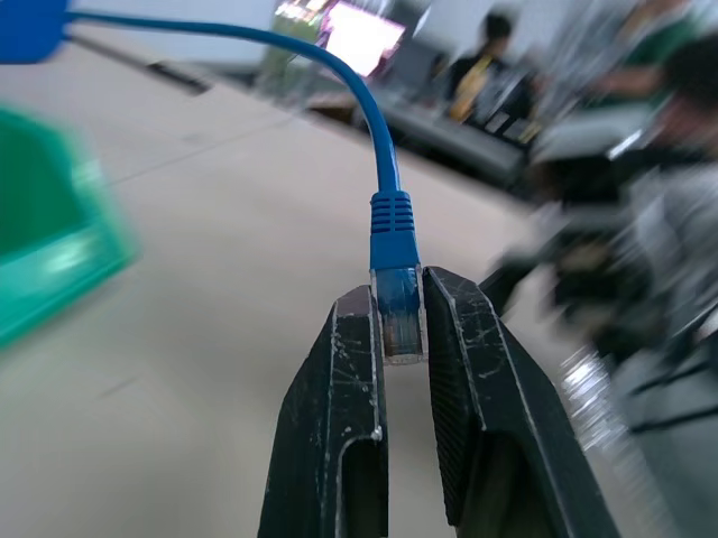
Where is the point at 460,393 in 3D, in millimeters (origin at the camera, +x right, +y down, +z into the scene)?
(14, 17, 62)

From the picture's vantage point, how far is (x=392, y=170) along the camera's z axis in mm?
118

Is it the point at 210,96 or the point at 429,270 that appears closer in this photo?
the point at 429,270

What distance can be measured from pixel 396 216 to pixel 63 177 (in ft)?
0.571

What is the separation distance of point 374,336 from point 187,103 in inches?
21.72

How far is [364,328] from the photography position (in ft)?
0.243

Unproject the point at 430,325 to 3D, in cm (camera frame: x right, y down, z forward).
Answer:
(1.4, 1.1, 8.7)

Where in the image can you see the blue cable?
(387, 212)

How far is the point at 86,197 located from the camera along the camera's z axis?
0.202 m

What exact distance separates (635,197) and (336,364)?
17.9 cm

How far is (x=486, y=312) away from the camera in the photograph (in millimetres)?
75

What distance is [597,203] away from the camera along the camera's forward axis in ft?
0.635

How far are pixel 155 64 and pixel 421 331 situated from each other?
69.1cm

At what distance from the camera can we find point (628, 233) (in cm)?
19.6

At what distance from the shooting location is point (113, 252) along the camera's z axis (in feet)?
0.682

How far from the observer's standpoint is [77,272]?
0.190 metres

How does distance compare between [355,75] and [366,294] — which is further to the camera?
[355,75]

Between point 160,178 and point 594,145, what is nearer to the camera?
point 594,145
